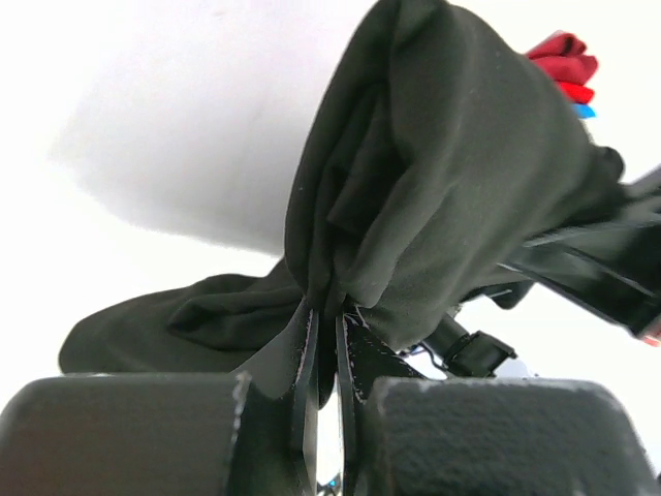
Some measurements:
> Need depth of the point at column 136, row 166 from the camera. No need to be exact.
217 mm
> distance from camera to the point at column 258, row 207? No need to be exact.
290 mm
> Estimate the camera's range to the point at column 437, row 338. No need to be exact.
635 mm
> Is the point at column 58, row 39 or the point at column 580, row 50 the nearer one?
the point at column 58, row 39
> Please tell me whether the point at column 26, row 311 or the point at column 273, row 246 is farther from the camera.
the point at column 273, row 246
